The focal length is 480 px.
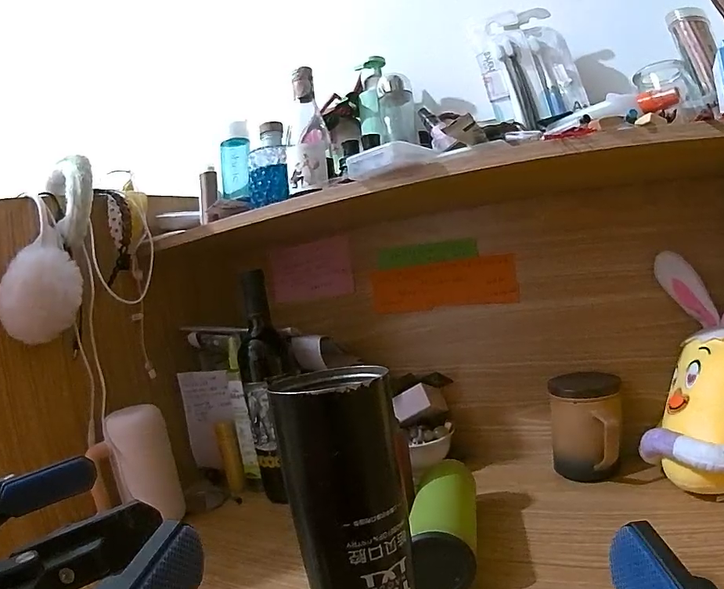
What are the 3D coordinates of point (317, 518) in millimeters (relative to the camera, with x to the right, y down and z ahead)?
(-24, 110, 220)

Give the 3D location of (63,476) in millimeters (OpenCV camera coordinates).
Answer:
(-154, 82, 198)

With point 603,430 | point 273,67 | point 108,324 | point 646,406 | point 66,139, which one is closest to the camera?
point 603,430

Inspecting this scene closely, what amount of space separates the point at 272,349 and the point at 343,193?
0.22 m

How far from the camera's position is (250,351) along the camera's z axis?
1.924ft

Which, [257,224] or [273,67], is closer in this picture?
[257,224]

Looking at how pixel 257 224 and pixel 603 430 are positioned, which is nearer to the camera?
pixel 603 430

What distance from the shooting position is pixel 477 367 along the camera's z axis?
0.64 metres

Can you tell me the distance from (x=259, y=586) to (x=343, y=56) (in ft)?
2.43

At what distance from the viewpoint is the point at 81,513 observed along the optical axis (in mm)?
499

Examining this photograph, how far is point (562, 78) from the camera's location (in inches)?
20.48

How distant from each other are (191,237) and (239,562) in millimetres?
386

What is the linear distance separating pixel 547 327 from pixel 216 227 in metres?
0.43

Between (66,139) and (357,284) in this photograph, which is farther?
(66,139)

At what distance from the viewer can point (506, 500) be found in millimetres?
490

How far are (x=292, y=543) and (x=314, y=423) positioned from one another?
32.7cm

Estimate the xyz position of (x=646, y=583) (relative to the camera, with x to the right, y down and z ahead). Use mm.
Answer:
(59, 57, 73)

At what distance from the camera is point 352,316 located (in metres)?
0.73

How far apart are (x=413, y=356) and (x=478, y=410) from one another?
121mm

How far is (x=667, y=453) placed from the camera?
1.255 ft

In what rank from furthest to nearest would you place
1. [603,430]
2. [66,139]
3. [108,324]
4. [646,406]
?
[66,139] > [108,324] > [646,406] > [603,430]

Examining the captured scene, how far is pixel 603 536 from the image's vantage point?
1.215 ft

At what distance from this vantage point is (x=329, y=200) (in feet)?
1.58
